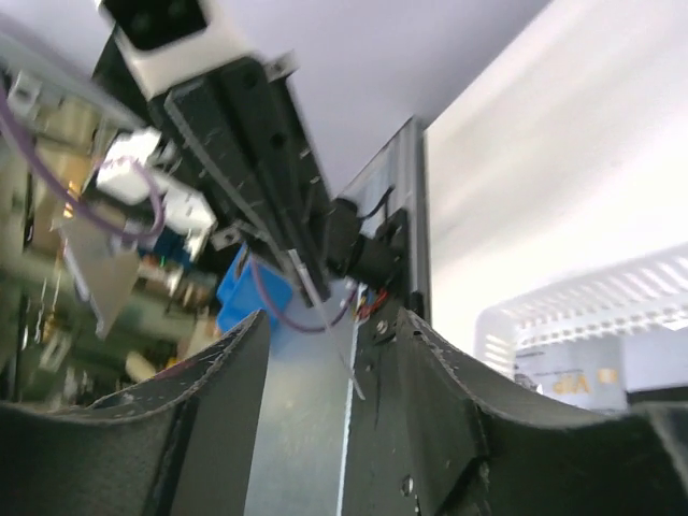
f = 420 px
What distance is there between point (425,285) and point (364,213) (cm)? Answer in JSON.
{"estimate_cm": 27.3}
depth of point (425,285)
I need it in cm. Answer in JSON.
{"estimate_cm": 49.3}
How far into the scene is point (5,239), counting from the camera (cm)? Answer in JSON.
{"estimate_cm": 331.6}
